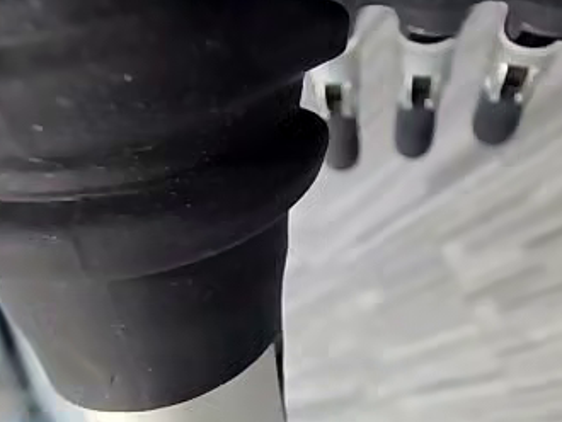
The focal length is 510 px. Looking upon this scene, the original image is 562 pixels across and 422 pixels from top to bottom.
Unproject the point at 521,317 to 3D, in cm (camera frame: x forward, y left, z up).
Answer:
(66.8, -33.0, -14.7)

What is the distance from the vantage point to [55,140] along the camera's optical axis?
55 mm

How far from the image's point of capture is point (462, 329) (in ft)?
2.538

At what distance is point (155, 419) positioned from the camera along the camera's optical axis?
73 mm

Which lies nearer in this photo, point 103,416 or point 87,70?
point 87,70

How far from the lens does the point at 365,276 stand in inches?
37.10

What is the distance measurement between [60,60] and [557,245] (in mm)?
649

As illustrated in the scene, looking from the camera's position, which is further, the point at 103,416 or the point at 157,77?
the point at 103,416

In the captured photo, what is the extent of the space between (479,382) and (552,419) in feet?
0.400

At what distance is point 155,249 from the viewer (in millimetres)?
59

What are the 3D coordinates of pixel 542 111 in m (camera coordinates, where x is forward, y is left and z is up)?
(0.551, -0.303, 0.116)

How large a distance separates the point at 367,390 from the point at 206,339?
106.0 cm

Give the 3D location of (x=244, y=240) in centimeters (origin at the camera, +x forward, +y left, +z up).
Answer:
(6.5, 0.4, -0.4)

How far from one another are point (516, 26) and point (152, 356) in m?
0.105

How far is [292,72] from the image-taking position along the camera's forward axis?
0.203 ft

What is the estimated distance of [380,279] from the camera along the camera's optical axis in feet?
2.973

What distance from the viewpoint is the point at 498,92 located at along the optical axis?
185 millimetres

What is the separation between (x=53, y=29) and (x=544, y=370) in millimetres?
760

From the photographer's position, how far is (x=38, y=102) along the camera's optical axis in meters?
0.053
